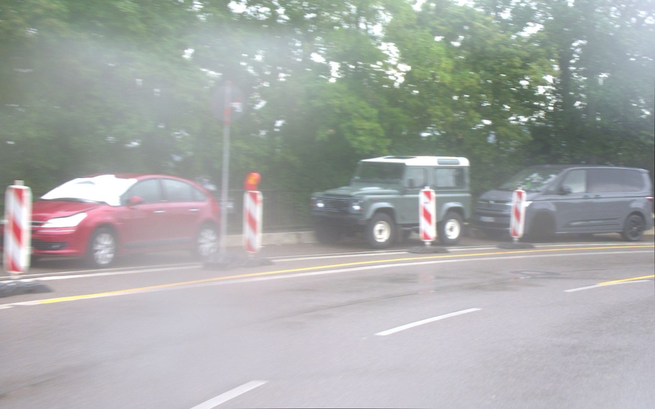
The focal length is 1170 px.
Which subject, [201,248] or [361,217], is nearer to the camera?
[201,248]

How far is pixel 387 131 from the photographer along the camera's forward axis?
2723 centimetres

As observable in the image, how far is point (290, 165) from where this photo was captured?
1144 inches

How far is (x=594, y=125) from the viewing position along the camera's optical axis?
33882 mm

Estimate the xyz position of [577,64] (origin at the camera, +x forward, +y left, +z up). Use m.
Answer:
(36.10, -7.79, 4.17)

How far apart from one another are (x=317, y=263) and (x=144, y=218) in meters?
3.52

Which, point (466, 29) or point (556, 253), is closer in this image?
point (556, 253)

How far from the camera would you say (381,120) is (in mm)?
27329

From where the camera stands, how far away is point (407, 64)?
32850 mm

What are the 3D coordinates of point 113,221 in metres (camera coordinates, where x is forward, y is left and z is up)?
(18.09, 3.27, -0.33)

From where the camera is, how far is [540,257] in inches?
938

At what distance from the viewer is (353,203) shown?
81.1 ft

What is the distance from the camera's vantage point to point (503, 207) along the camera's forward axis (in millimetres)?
28113

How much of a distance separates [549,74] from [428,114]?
415 cm

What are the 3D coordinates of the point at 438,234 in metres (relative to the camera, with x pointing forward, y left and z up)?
(23.78, -2.30, -0.68)

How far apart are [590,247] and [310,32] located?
11.8 m

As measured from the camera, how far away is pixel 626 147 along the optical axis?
34.0 metres

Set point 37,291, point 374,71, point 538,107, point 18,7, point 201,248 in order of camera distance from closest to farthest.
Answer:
point 37,291 → point 201,248 → point 18,7 → point 374,71 → point 538,107

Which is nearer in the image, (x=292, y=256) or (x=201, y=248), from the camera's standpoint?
(x=201, y=248)

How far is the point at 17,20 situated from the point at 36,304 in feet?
42.7

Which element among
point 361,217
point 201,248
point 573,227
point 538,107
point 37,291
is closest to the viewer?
point 37,291

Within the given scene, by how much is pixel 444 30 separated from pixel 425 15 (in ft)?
2.30

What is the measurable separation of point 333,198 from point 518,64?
8.27 m
